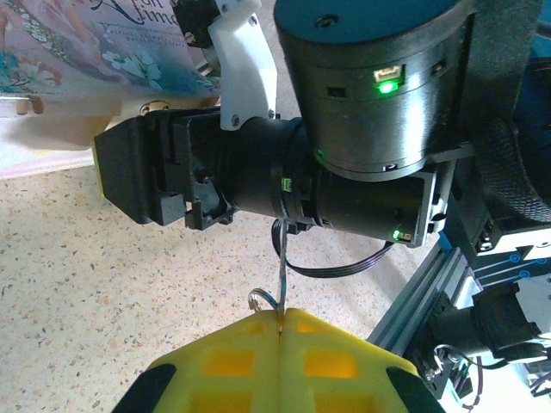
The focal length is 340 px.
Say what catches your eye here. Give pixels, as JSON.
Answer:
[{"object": "key", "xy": [281, 271]}]

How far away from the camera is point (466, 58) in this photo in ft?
0.31

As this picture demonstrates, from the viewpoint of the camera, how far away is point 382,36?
8.0 centimetres

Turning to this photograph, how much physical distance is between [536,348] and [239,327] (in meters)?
0.45

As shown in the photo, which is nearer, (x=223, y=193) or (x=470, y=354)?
(x=223, y=193)

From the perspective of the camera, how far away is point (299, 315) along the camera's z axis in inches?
3.35

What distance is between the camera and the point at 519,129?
0.12 meters

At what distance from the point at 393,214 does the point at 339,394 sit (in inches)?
3.73

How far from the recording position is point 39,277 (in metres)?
0.20

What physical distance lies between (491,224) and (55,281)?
23.5 centimetres

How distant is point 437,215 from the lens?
14.5cm

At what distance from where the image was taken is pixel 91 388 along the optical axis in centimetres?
19.3

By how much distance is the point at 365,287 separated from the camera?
429 mm

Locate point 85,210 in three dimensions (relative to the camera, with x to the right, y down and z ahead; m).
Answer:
(-0.135, 0.003, 0.236)

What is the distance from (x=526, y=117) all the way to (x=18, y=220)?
26.6cm

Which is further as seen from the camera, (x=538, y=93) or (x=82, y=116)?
(x=82, y=116)

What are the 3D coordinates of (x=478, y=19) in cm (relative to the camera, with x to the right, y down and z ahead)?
(5.2, -4.8, 8.6)

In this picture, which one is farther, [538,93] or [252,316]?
[538,93]
